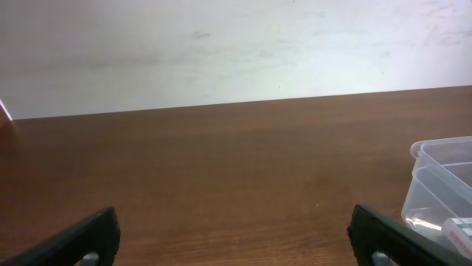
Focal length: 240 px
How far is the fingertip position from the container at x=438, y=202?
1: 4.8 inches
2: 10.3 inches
2
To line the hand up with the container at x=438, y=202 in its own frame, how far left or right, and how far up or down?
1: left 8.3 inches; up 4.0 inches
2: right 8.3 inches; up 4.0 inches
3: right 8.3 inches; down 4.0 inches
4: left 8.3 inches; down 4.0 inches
3
